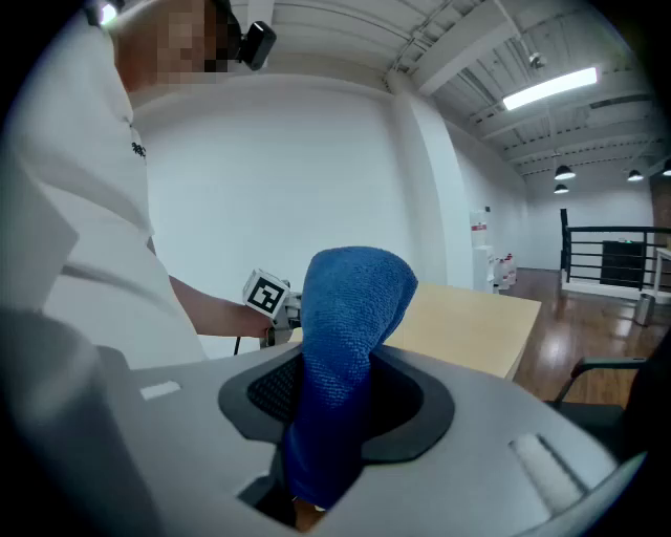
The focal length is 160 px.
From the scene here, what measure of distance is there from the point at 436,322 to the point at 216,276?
1.205m

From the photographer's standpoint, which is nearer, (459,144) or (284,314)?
(284,314)

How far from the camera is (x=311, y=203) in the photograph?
3.401 feet

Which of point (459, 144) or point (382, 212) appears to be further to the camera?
point (459, 144)

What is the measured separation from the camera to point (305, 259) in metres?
1.044

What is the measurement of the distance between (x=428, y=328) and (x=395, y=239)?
2.958ft

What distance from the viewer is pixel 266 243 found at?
95.1 cm

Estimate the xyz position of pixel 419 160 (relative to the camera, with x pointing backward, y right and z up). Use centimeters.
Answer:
(-118.7, 75.0, 96.0)

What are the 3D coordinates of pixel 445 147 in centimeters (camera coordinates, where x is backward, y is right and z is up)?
(-118.3, 108.3, 119.9)

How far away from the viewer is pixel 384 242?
4.125 ft

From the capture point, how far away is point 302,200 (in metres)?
1.013

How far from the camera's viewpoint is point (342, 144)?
108.2 cm

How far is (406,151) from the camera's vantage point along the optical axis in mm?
1275

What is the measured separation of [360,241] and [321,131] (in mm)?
936

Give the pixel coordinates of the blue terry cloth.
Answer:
(351, 314)

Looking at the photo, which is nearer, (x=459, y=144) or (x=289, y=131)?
(x=289, y=131)

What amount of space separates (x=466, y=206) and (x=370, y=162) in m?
1.078

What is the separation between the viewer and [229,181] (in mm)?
832
